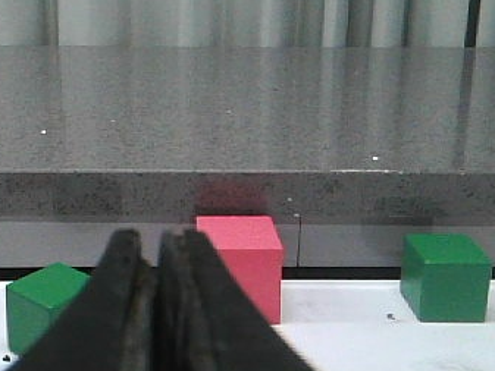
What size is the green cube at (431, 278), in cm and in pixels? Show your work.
Actual size ≈ 6.3 cm
Endpoints: (401, 278), (489, 278)
Size in the image = 489 - 401 = 88 px
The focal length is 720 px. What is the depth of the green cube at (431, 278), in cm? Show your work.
Depth = focal length * actual size / size in the image = 720 * 6.3 / 88 = 51.5 cm
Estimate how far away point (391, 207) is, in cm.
57.7
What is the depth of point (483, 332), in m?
0.517
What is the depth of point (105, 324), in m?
0.087
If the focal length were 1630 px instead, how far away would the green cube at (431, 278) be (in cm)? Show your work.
Depth = focal length * actual size / size in the image = 1630 * 6.3 / 88 = 116.7 cm
